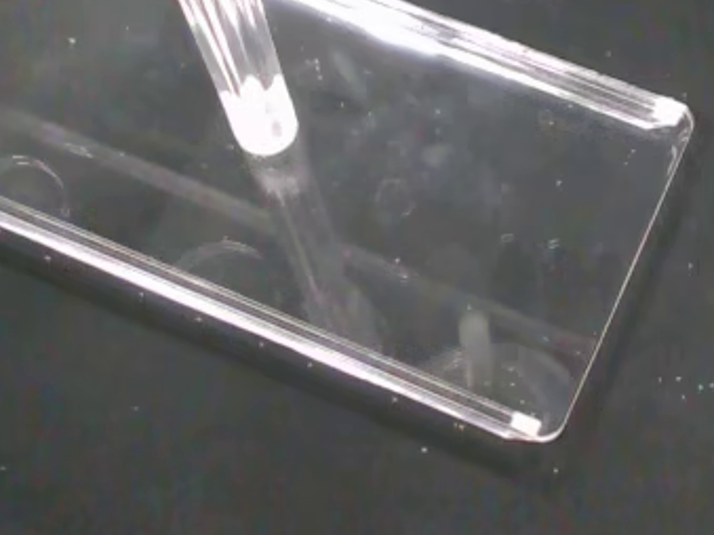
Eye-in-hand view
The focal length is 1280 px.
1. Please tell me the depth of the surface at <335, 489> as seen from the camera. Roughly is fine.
It's 299 mm away.
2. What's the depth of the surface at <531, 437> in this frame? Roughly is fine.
That's 298 mm.
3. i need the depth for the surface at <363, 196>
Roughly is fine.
It's roughly 325 mm from the lens.
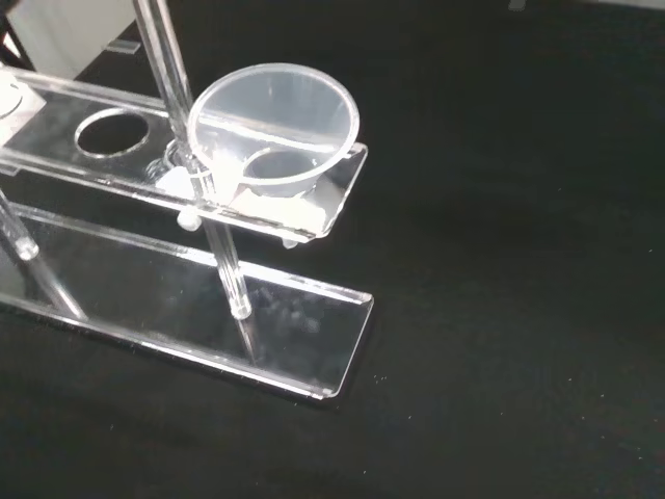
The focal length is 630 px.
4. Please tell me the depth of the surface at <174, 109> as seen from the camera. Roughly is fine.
It's 352 mm away.
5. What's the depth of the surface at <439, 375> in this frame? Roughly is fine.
That's 475 mm.
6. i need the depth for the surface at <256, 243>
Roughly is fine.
It's roughly 569 mm from the lens.
